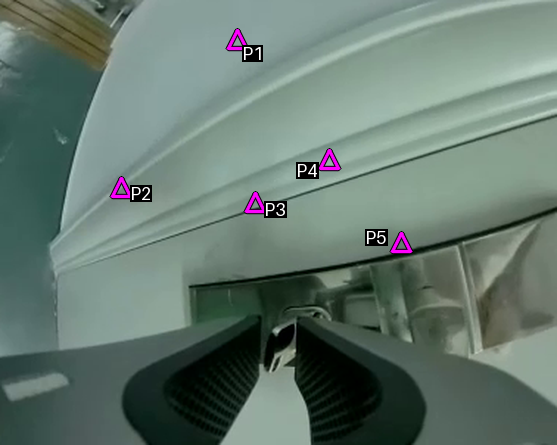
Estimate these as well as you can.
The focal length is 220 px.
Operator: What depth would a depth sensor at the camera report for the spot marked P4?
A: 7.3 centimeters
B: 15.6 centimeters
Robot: B
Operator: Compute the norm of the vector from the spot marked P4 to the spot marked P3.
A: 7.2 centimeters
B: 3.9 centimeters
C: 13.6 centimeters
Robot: A
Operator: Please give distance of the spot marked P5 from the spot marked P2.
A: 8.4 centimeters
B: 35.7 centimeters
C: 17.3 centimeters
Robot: B
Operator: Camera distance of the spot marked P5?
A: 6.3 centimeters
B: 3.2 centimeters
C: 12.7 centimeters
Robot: C
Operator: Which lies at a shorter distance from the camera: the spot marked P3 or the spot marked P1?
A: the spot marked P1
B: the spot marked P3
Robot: B
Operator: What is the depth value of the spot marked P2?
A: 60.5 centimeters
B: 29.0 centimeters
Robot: B
